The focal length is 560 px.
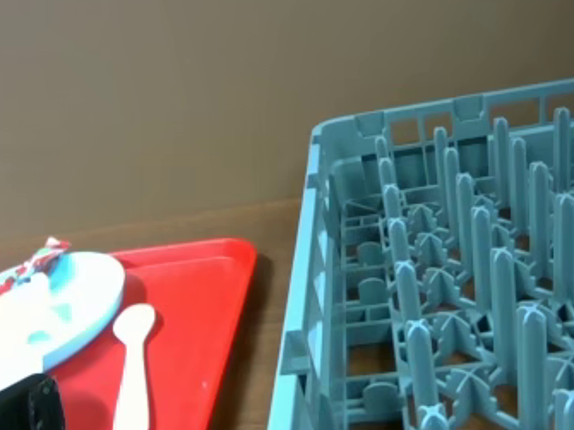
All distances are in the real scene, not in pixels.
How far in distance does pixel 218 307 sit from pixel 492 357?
0.743 feet

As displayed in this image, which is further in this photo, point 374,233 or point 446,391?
point 374,233

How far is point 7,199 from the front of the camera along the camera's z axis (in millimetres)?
681

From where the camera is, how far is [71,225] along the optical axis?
0.687 m

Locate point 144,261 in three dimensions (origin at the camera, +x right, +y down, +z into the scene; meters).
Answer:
(-0.139, 0.045, 0.560)

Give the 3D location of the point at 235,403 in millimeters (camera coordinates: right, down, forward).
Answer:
(-33, 122, 367)

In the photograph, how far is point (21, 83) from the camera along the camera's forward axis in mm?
614

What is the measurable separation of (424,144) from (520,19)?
16.0 centimetres

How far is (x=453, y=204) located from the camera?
455 mm

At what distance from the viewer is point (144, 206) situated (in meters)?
0.664

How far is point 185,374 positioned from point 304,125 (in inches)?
11.90

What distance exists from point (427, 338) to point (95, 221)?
0.519 meters

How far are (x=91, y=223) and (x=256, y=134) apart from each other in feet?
0.768

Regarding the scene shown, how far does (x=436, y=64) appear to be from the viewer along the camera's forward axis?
0.556 m

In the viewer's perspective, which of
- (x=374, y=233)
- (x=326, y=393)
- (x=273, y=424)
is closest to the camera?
(x=273, y=424)

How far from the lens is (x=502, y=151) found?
0.484 meters

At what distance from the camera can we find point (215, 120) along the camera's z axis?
1.995 feet

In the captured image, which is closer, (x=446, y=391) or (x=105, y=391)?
(x=446, y=391)

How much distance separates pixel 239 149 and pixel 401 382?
359mm

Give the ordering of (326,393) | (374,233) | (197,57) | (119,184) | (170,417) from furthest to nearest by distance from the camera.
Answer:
(119,184) > (197,57) > (374,233) > (170,417) > (326,393)

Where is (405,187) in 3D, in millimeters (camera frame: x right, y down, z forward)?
(116, -27, 538)

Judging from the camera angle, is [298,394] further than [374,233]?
No

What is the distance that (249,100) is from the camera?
594 millimetres
